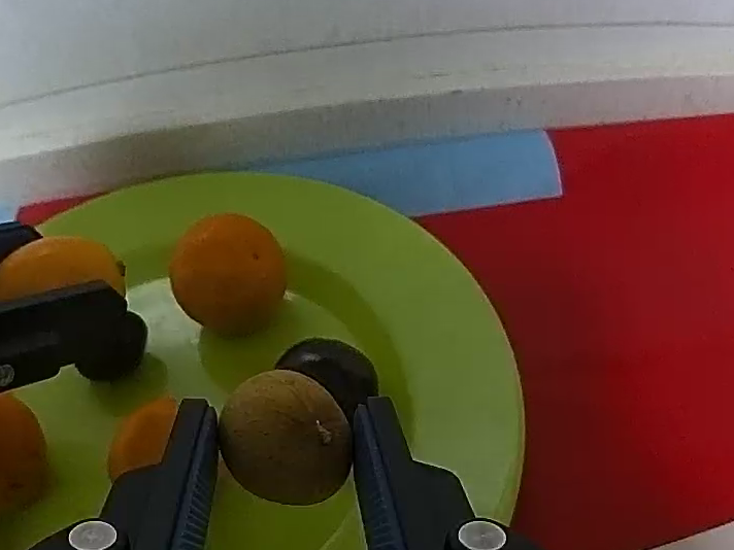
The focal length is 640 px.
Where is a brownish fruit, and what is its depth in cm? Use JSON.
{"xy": [284, 432], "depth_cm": 10.9}
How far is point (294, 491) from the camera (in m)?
0.11
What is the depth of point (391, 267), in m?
0.22
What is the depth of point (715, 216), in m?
0.23
